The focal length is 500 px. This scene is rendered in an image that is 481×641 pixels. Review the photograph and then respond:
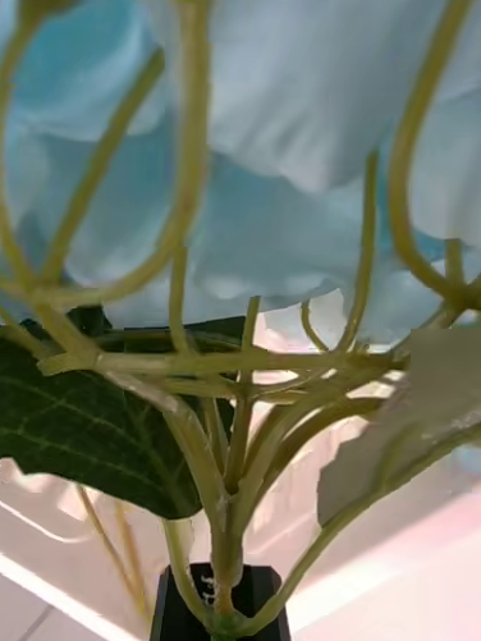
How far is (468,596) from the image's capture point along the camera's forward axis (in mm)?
327

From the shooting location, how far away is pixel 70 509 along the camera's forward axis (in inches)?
9.31

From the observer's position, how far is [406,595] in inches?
13.37

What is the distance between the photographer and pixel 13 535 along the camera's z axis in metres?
0.220

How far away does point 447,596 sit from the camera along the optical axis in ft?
1.089

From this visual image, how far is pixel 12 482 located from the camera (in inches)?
9.14

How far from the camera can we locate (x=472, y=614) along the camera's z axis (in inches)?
13.16

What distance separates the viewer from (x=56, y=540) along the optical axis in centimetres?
22.8

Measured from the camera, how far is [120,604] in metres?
0.226
